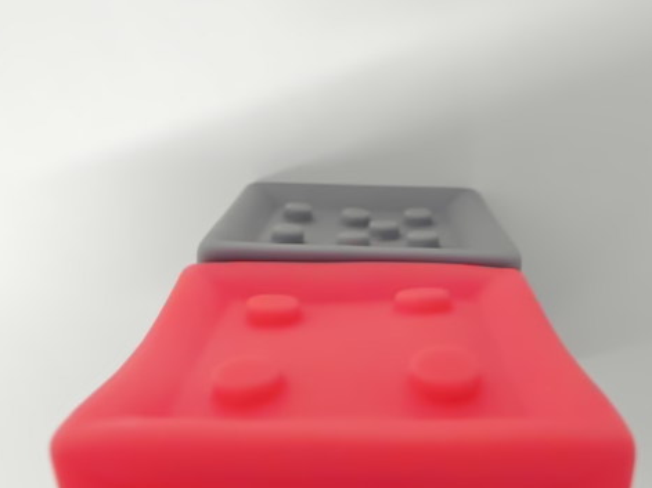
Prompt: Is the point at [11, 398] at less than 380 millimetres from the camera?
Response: yes

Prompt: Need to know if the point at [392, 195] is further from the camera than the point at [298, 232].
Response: yes

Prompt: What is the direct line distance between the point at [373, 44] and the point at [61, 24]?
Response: Straight line: 68 millimetres.

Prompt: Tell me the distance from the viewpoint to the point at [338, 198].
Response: The camera is 159 millimetres from the point at [338, 198].

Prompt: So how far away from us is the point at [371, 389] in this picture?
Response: The camera is 75 millimetres from the point at [371, 389].

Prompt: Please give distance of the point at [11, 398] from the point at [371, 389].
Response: Somewhere around 142 millimetres.

